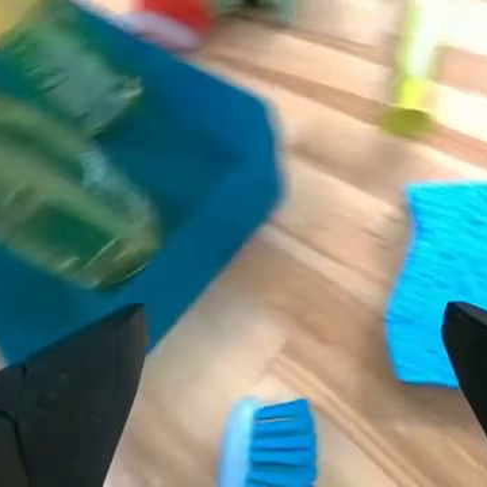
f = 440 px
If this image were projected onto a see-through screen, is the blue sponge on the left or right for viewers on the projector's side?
Right
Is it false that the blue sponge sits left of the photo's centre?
Yes
